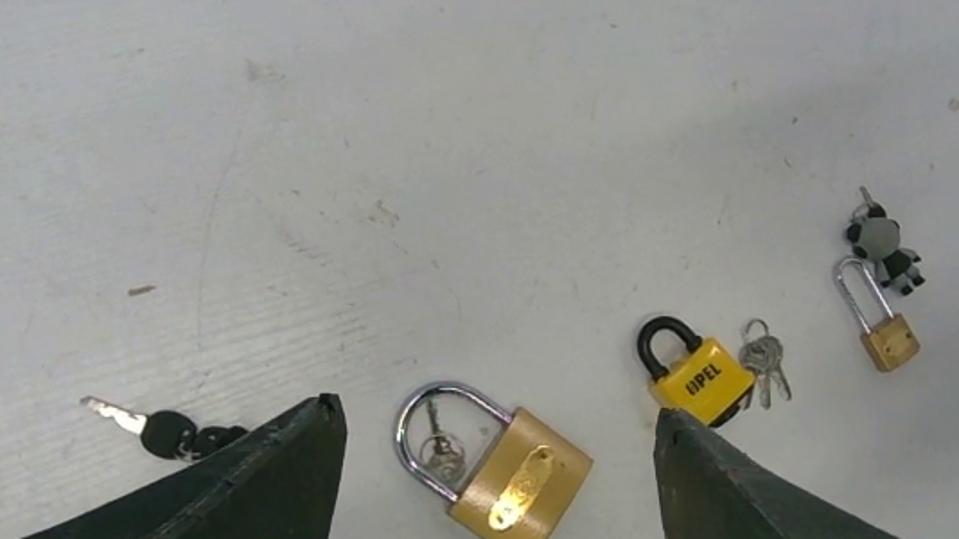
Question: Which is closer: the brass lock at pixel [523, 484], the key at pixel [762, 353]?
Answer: brass lock

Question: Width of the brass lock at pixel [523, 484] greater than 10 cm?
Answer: No.

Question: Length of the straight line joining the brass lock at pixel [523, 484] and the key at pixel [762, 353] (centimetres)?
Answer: 17.0

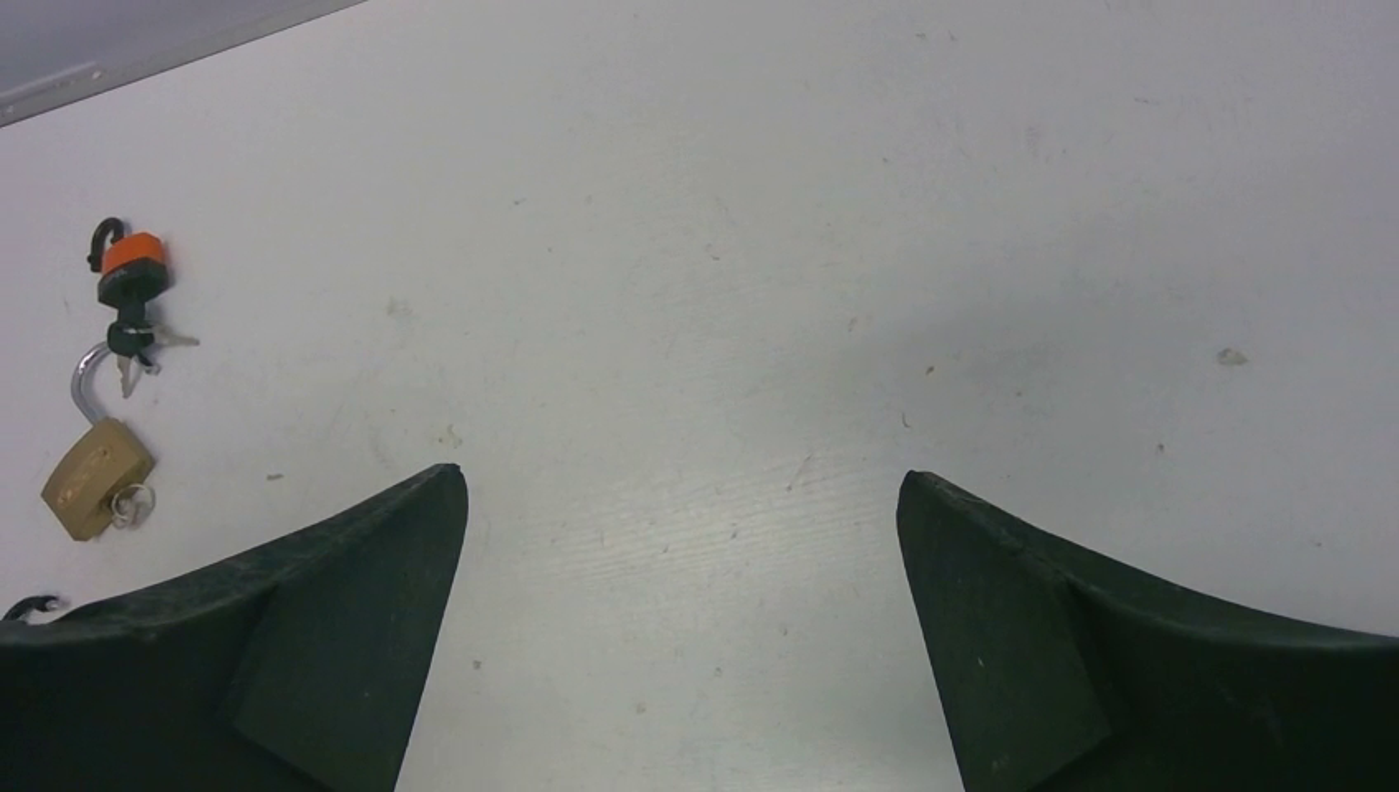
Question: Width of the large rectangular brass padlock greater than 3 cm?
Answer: Yes.

